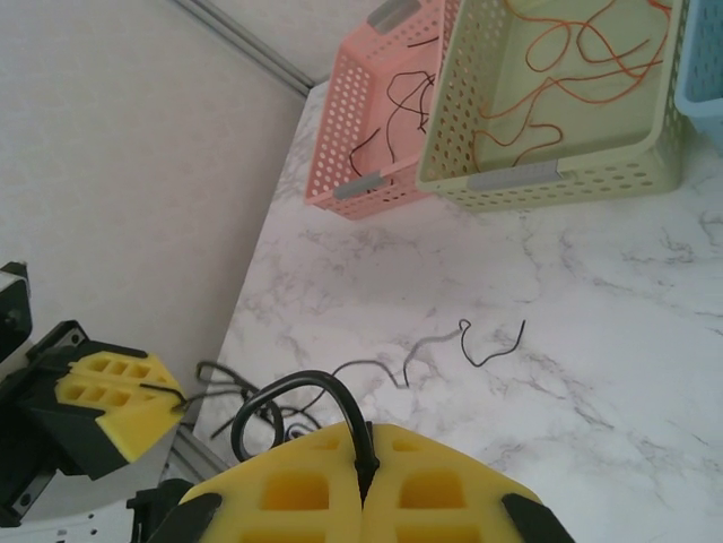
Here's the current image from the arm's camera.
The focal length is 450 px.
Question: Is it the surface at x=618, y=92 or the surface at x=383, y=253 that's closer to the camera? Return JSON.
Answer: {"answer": "surface at x=618, y=92"}

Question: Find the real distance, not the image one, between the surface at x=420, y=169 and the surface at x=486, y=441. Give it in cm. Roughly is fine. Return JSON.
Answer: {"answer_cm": 26}

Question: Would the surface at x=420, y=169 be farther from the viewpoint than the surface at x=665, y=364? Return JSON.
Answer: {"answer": true}

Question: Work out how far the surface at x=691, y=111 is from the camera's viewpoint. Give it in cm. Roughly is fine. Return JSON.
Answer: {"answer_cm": 27}

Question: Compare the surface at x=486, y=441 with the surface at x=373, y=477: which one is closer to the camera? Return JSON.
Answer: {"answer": "surface at x=373, y=477"}

